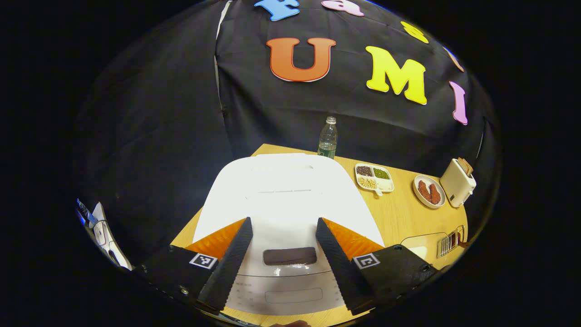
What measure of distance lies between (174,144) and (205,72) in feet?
1.38

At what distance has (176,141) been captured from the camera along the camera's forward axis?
20.09 inches

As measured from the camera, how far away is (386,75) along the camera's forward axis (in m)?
0.41

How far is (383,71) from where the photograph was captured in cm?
39.8

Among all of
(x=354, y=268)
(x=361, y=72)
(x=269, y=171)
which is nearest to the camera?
(x=354, y=268)

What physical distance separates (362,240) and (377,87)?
667 mm

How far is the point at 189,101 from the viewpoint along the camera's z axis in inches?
18.94

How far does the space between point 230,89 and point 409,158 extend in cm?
102.3

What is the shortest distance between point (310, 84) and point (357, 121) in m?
0.28

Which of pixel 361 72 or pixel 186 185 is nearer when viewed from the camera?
pixel 361 72

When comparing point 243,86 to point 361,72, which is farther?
point 243,86

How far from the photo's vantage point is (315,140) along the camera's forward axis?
26.63 inches

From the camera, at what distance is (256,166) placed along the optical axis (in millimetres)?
283

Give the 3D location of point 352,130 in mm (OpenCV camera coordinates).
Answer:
(283, -190, 610)

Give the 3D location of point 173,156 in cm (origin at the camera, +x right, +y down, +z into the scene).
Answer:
(-56.2, -5.6, 52.2)

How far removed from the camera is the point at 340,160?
1.996 feet

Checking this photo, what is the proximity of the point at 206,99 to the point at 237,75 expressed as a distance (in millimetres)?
203

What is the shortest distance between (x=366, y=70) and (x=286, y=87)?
1.235 feet

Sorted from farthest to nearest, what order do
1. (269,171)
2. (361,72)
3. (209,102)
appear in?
1. (209,102)
2. (361,72)
3. (269,171)

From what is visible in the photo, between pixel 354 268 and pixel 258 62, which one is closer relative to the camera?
pixel 354 268

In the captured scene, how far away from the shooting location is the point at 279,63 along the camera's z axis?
0.49 m

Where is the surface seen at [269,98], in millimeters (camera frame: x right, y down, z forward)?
(-99, -355, 599)

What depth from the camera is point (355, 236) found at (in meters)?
0.11
